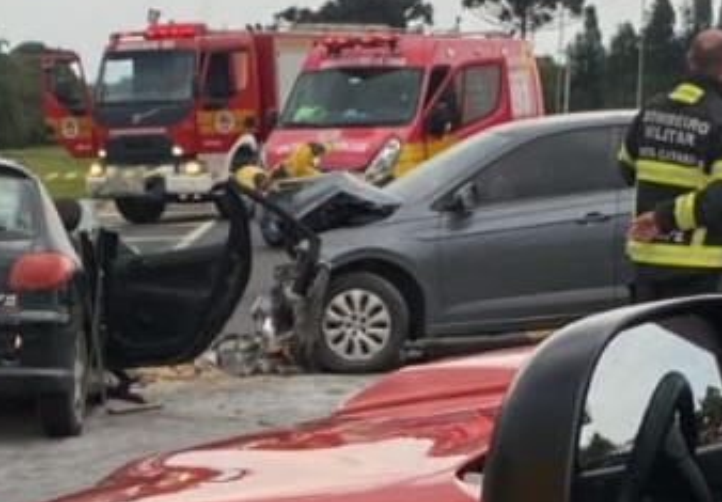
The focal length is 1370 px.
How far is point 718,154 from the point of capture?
6.14 m

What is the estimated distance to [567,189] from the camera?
29.5 feet

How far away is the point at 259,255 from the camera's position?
48.6 feet

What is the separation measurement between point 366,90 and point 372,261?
297 inches

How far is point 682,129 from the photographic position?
243 inches

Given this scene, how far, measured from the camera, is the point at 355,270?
8780 millimetres

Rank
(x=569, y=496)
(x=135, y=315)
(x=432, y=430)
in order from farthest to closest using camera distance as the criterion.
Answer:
(x=135, y=315)
(x=432, y=430)
(x=569, y=496)

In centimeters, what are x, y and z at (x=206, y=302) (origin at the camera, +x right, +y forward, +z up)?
(-86, 765, -28)

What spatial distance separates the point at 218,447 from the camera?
2.19m

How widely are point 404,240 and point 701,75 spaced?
296 cm

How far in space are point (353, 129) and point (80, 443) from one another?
9.05m

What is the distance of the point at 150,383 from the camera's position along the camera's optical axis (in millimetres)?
8710

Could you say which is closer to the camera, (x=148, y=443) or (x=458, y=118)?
(x=148, y=443)

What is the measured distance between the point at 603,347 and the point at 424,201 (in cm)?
783

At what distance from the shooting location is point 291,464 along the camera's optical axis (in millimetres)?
1847

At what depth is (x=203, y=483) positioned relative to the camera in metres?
1.83

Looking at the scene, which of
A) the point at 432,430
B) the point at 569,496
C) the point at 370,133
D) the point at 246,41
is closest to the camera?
the point at 569,496

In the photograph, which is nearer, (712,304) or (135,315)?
(712,304)

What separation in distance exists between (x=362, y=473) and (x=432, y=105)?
14045 millimetres

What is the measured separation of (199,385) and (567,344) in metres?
7.65

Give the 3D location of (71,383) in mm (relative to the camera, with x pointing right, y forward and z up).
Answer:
(-1442, 6866, -658)

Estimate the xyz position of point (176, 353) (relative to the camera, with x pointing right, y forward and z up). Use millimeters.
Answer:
(-1043, 7777, -576)

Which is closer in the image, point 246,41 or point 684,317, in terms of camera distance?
point 684,317
